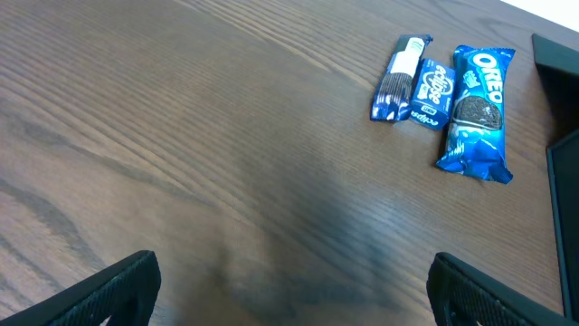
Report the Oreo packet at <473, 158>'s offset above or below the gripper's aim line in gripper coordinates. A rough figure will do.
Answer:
You'd move 1in down.
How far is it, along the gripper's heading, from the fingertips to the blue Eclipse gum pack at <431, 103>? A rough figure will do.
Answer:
Something like 8in.
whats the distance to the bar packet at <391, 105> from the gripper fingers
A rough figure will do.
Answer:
About 8in straight-line.
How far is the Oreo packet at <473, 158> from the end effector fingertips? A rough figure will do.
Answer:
Looks like 8in.
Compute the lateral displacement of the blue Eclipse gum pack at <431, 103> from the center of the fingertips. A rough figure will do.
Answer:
From here, 5in to the right.
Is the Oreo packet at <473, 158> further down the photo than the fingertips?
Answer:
No.
